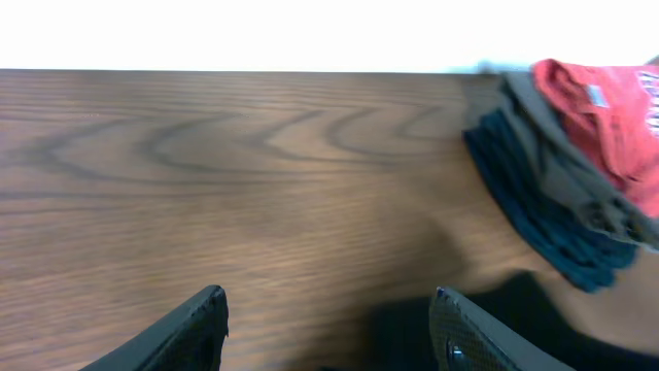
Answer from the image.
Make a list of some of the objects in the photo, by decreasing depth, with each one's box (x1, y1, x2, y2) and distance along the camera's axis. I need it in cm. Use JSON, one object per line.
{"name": "dark blue folded cloth", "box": [463, 110, 637, 293], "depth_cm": 43.2}
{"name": "red folded cloth", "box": [533, 60, 659, 217], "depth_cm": 41.1}
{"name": "gray folded cloth", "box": [500, 72, 659, 251], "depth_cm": 40.1}

